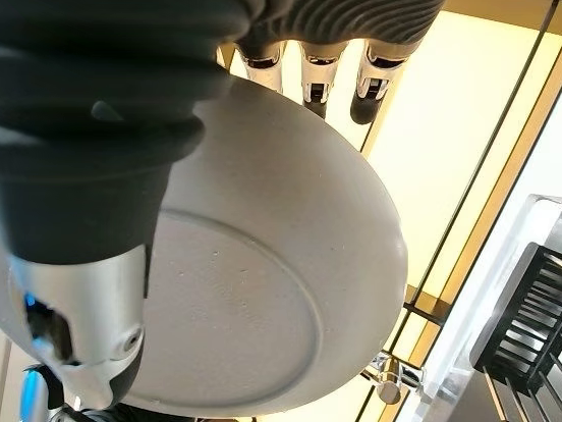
<question>From the camera, how far is the surface at (228, 392), in centimetres? Roughly is fine. Don't use digits.</question>
<answer>Nineteen centimetres.</answer>
<question>How far is the surface at (382, 71) from me, looking through this camera, in centimetres? Roughly is fine. Don't use digits.</question>
<answer>Thirteen centimetres.</answer>
<question>In this picture, how far from the camera is the surface at (71, 134), in centimetres? Roughly is fine. Don't use digits.</question>
<answer>Five centimetres.</answer>
<question>How far does the surface at (352, 177) lie from the point of view of this shot, in centimetres? Roughly is fine. Don't use digits.</question>
<answer>Thirteen centimetres.</answer>
<question>Distance of the surface at (244, 289) from the lens, in centimetres? Roughly is fine. Don't use digits.</question>
<answer>Fourteen centimetres.</answer>
<question>Can you tell how far the surface at (159, 282) is from the camera, in centimetres? Roughly is fine. Don't use digits.</question>
<answer>Fourteen centimetres.</answer>
<question>Compute the depth of the surface at (145, 241) in camera coordinates. (Unit: centimetres) Roughly is fine. Don't use digits.</question>
<answer>Seven centimetres.</answer>
